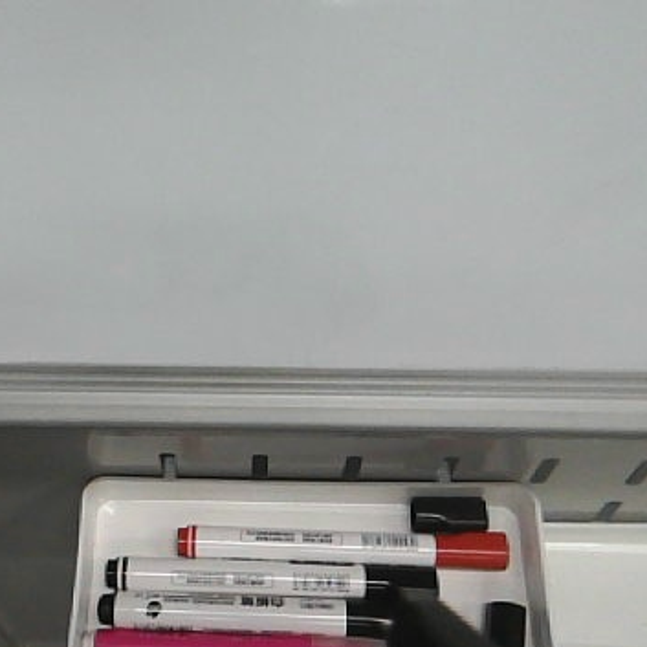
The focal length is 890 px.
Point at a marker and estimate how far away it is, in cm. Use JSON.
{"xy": [482, 550], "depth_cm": 38.8}
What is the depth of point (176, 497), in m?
0.401
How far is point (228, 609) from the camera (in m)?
0.380
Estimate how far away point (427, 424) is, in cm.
26.1
